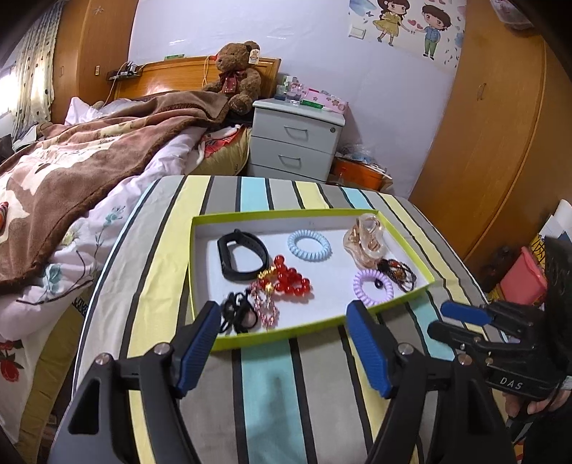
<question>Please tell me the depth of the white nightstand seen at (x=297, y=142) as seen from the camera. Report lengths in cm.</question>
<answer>92.8 cm.</answer>
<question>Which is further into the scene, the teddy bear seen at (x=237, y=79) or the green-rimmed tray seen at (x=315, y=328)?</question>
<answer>The teddy bear.</answer>
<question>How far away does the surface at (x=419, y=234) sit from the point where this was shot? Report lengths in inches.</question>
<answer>15.1 in.</answer>
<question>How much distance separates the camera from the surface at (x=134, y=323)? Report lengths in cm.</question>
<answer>15.9 cm.</answer>
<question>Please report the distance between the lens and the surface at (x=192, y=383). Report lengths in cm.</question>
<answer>6.3 cm.</answer>
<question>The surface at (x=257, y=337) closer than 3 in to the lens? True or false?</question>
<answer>False.</answer>
